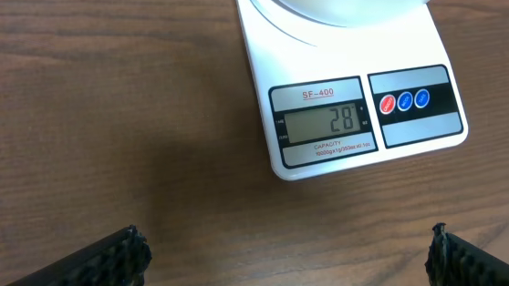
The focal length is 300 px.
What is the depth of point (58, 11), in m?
0.21
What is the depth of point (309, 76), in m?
0.20
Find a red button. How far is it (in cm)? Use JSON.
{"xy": [389, 100], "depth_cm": 21.3}
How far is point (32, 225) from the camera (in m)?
0.17
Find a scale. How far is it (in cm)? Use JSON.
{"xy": [359, 102], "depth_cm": 20.8}
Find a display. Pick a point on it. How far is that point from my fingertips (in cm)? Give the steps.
Where the fingertips would meet: pixel (287, 250), depth ≈ 9.5 cm
Display: pixel (329, 121), depth ≈ 20.2 cm
Ahead = object depth - fingertip depth = 20.2 - 9.5 = 10.7 cm
Right of the fingertips ≈ 2.8 cm
Down from the fingertips ≈ -5.0 cm
Distance = √(ahead² + right² + down²) = √(10.7² + 2.8² + (-5.0)²) = 12.1 cm
